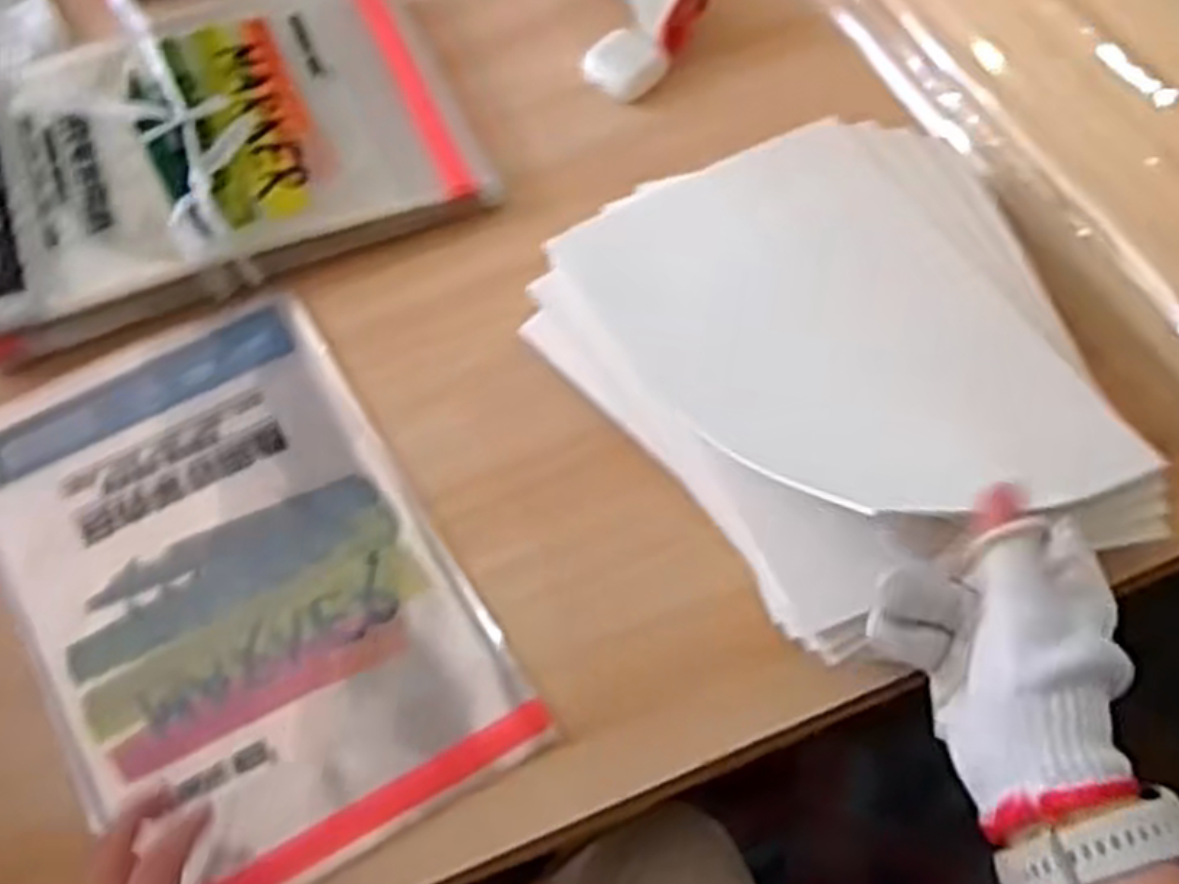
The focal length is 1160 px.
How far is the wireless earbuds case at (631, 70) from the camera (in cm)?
77.6
